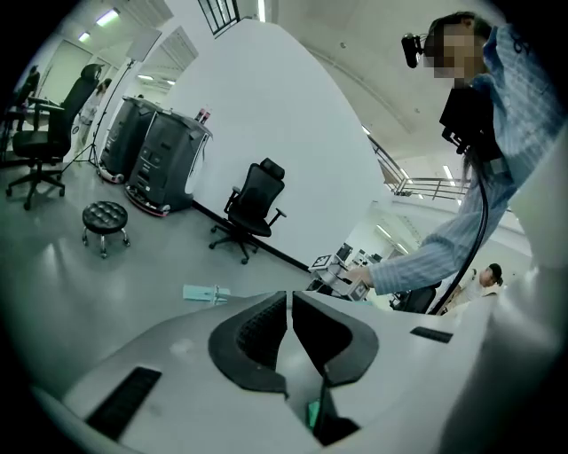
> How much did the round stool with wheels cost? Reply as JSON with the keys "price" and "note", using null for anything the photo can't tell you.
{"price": null, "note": "The photo doesn't show what the stool cost."}
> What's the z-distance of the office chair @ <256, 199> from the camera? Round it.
I'd say 1.7 metres.
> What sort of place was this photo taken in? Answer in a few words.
An indoor lab or office space
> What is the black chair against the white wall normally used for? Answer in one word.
Sitting
